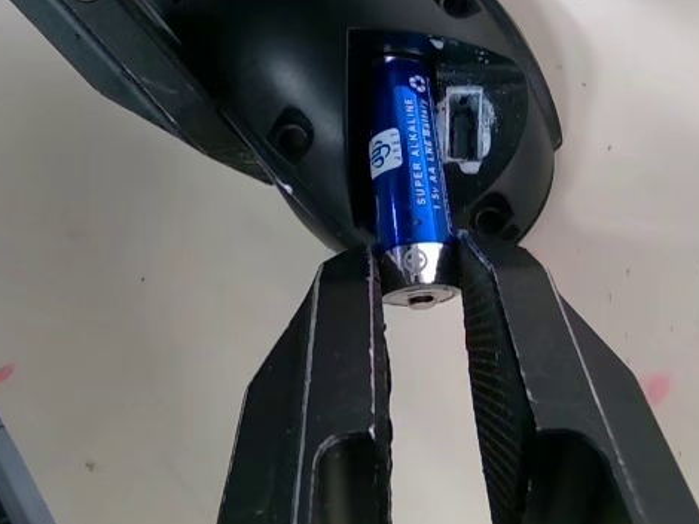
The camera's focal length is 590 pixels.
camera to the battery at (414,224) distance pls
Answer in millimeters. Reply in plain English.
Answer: The battery at (414,224) has a depth from the camera of 101 millimeters.
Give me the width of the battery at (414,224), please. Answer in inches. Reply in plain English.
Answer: The width of the battery at (414,224) is 0.5 inches.
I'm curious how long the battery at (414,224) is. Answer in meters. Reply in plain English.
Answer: At full length, the battery at (414,224) measures close to 0.046 meters.
